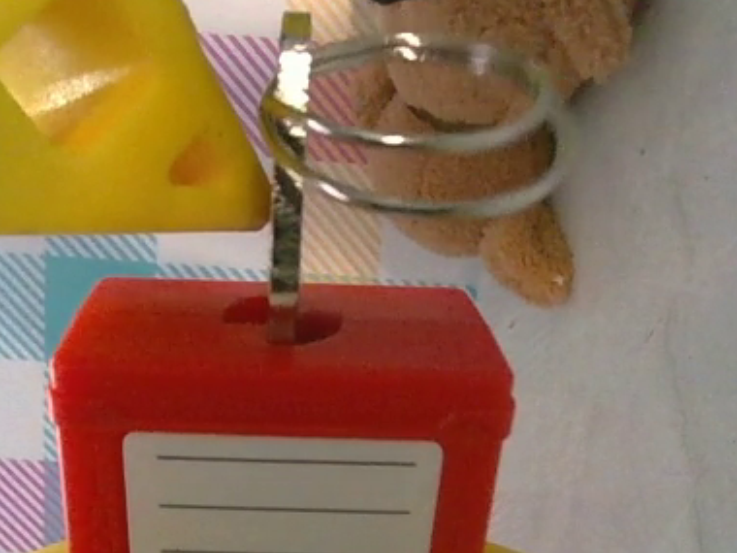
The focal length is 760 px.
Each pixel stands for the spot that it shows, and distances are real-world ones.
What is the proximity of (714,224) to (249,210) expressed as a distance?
0.939ft

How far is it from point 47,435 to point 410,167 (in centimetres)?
37.4

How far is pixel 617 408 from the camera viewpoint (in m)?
0.379

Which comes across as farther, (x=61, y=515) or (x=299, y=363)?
(x=61, y=515)

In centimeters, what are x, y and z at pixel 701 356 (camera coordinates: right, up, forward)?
(12.9, -3.2, 31.7)

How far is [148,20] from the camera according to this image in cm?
5.7

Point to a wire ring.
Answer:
[433, 123]

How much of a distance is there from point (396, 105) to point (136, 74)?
434mm

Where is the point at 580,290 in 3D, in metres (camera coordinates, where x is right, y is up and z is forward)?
(0.113, -0.008, 0.428)

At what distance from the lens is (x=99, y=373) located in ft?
0.190

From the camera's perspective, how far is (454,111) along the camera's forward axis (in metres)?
0.430

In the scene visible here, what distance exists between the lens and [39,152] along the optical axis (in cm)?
5.4

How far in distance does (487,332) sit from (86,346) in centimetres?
3.5

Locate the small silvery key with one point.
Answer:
[288,229]

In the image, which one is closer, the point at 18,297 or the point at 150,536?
the point at 150,536

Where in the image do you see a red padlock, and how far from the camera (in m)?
[282,501], 0.063 m

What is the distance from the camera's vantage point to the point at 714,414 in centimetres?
30.5

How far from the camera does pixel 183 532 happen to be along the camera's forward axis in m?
0.063

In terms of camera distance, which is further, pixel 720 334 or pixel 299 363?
pixel 720 334

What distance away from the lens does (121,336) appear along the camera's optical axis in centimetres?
6.3
